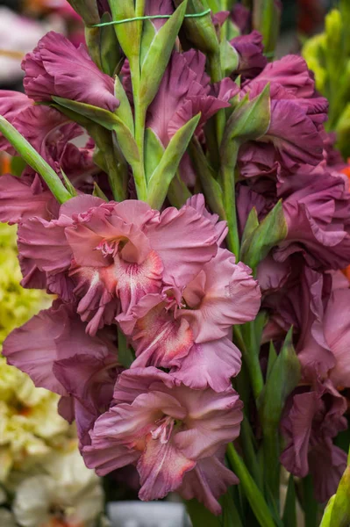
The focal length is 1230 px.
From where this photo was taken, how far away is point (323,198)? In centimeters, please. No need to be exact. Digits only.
75

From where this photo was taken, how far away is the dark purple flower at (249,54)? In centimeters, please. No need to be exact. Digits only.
80

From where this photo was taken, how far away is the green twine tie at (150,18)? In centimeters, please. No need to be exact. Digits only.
72

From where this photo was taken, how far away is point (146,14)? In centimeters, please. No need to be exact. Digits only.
72

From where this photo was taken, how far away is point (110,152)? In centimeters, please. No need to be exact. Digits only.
73

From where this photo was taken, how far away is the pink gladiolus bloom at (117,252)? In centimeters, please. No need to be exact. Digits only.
68

